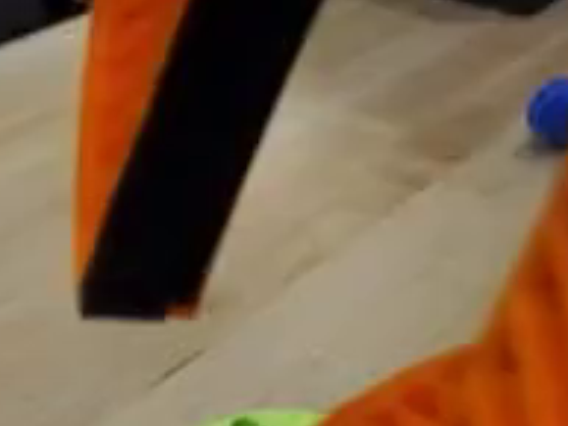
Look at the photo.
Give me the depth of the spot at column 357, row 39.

0.754 m.

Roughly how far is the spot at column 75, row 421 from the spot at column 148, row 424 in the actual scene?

0.028 m.

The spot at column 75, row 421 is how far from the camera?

0.430 m.

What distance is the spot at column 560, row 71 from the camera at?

0.703 m.

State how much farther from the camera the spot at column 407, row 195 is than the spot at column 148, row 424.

0.146 m.

